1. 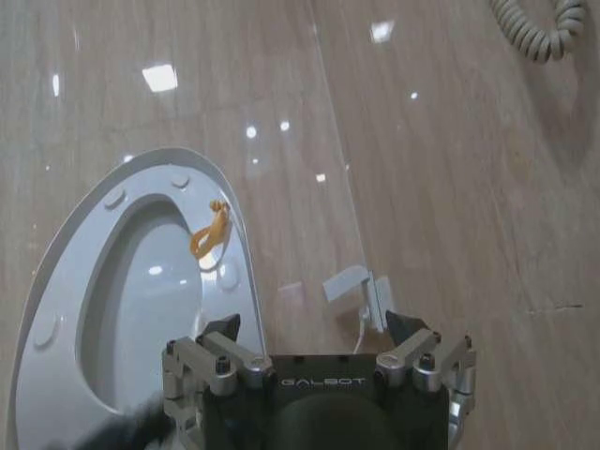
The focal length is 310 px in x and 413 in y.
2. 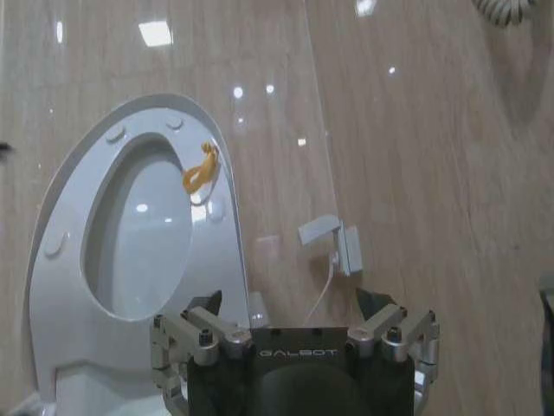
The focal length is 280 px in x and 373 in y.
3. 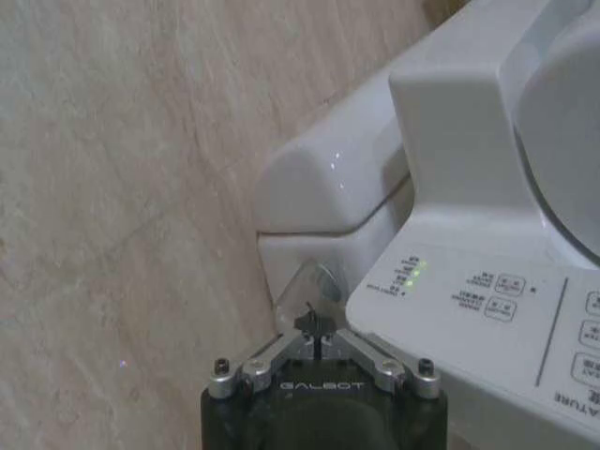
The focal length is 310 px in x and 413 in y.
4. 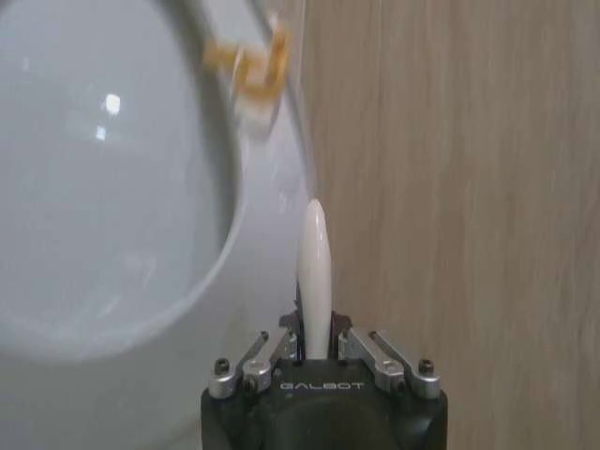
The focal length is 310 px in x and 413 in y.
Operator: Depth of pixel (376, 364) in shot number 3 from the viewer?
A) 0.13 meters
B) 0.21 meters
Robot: A)
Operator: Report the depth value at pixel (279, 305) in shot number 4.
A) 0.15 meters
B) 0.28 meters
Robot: B)
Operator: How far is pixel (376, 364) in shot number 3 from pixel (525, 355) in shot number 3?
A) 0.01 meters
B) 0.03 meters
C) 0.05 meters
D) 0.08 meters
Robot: D)
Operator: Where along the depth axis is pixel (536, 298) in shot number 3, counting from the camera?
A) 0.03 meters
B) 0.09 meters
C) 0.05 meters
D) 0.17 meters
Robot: D)
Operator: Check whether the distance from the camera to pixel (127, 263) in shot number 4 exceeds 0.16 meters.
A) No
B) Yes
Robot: B)
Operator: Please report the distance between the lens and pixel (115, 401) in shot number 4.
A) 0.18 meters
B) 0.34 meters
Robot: A)
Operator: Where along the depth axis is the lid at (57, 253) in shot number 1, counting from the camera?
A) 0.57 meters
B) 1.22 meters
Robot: A)
